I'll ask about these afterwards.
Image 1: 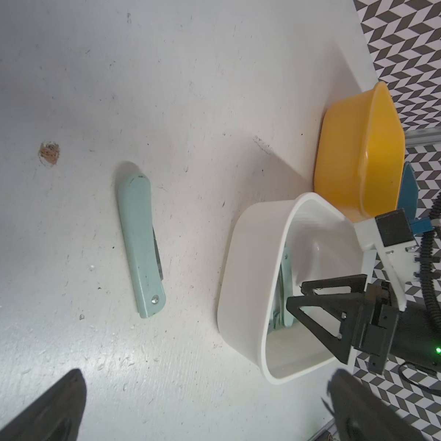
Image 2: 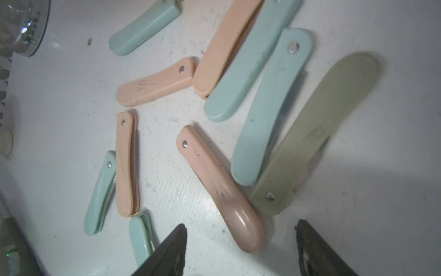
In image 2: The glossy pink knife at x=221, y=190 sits 4.2 inches from the camera.
